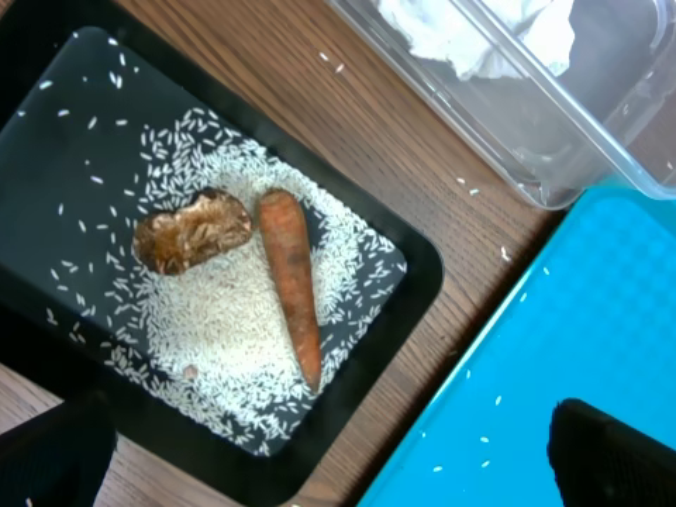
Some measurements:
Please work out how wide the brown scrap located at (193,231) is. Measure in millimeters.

Around 33 mm across.

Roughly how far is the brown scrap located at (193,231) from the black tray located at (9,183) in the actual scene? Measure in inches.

I get 4.4 in.

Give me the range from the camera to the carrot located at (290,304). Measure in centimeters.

About 27.0 cm.

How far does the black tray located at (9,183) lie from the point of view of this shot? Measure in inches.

10.3 in from the camera.

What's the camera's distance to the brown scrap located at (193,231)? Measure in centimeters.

That's 26.0 cm.

